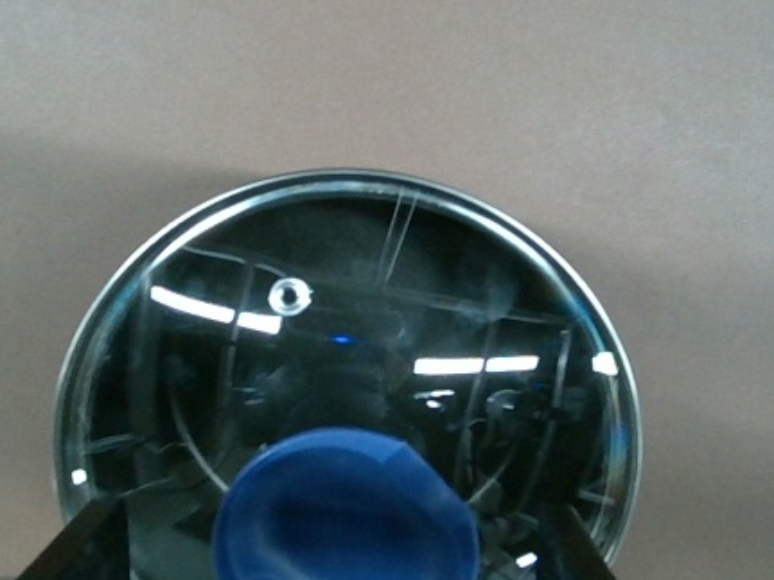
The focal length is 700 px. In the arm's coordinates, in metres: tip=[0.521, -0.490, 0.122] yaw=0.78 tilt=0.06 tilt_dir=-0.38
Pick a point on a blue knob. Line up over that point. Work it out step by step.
Blue knob: pixel (345, 548)
Going straight down, the gripper lands at: (333, 543)
Offset right in the picture ≈ 0.004 m
Offset up in the picture ≈ 0.002 m
Picture right, in the arm's axes = (cos(yaw), sin(yaw)) = (cos(0.78), sin(0.78)) = (0.711, 0.703)
Picture up, in the arm's axes = (-sin(yaw), cos(yaw)) = (-0.703, 0.711)
Move = offset right × picture right + offset up × picture up = 0.004 × (0.711, 0.703) + 0.002 × (-0.703, 0.711) = (0.001, 0.004) m
New position = tip + move = (0.521, -0.490) + (0.001, 0.004) = (0.522, -0.486) m
Length of the move = √(0.001² + 0.004²) = 0.004 m
Already lined up (within 0.02 m)? 0.004 < 0.02, so yes
